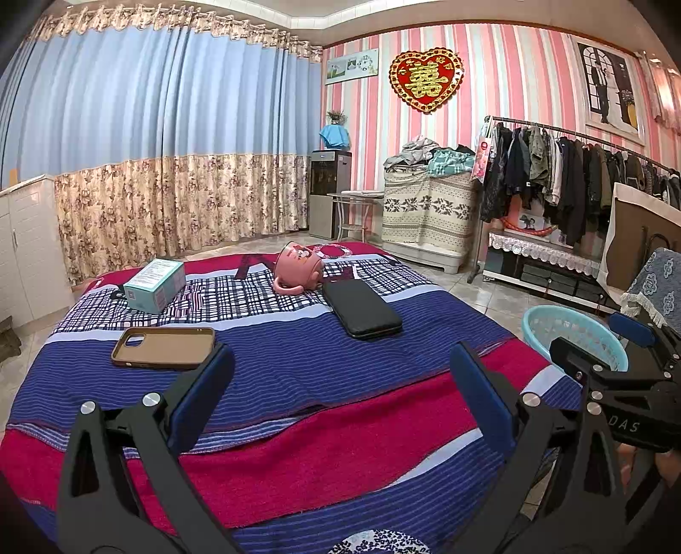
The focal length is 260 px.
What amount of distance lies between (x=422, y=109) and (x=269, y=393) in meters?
2.802

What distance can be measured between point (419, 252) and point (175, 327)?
206.7cm

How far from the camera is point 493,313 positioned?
1.434 m

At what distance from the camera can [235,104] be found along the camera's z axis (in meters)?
2.103

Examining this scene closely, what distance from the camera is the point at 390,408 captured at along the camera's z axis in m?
0.220

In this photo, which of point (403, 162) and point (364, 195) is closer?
point (403, 162)

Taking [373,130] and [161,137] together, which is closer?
[161,137]

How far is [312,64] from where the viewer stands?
259.7 cm

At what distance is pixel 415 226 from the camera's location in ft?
6.959

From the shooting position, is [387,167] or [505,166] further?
[387,167]

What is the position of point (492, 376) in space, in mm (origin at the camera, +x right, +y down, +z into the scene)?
(51, 35, 72)

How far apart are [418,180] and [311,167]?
143.6cm

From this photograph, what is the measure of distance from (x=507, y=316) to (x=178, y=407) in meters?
1.733

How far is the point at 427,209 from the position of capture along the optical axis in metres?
2.028

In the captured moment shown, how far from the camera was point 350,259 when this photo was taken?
1.897 ft

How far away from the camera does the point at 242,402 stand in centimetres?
22.1

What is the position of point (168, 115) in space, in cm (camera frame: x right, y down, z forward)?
(-150.3, -136.5, 163.2)

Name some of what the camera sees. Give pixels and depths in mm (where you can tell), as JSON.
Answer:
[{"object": "tipped pink mug", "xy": [297, 269], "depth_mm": 438}, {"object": "clothes rack", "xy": [575, 175]}, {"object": "teal cardboard box", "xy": [156, 284], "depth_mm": 343}, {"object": "black wallet-like case", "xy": [362, 309], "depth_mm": 379}, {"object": "covered chest", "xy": [430, 213], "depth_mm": 2020}, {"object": "brown phone case", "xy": [164, 347], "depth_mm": 275}]
